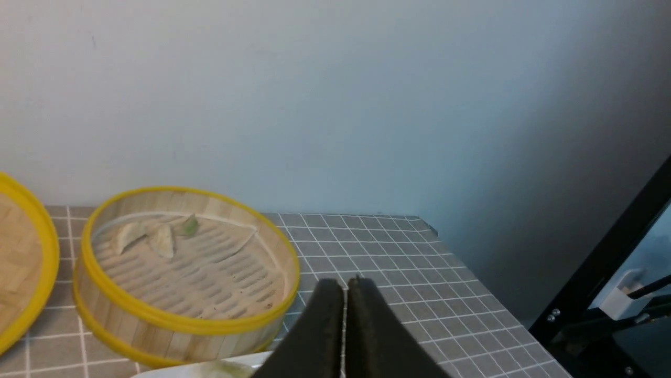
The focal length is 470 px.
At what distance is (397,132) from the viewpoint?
0.90m

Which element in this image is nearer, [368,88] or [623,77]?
[368,88]

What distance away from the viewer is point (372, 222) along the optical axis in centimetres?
98.6

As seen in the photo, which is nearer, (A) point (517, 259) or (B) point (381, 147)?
(B) point (381, 147)

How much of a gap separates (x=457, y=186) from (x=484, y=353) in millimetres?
436

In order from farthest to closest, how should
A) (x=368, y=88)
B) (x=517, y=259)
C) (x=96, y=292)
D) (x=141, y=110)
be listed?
1. (x=517, y=259)
2. (x=368, y=88)
3. (x=141, y=110)
4. (x=96, y=292)

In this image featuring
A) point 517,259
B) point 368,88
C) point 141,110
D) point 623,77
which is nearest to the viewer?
point 141,110

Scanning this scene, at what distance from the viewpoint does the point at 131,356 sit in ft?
1.63

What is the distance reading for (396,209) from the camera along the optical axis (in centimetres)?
104.2

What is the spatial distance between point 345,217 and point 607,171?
0.93m

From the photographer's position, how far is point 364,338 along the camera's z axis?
3.48 inches

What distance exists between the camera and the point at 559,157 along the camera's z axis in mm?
1241

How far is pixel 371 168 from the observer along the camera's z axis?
3.038 ft

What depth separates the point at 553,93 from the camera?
1060 mm

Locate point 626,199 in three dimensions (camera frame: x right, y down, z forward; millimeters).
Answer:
(981, 15, 1620)

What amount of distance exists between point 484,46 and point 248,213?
53.0 centimetres

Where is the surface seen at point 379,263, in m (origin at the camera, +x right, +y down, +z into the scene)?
(0.075, 0.126, 0.862)

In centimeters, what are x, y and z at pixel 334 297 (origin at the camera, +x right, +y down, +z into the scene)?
(-0.1, 2.2, 10.2)

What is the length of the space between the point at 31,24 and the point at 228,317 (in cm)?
39.8

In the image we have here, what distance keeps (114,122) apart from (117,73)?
70mm

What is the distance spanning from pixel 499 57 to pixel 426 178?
0.28m

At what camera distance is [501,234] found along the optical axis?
1.34 metres
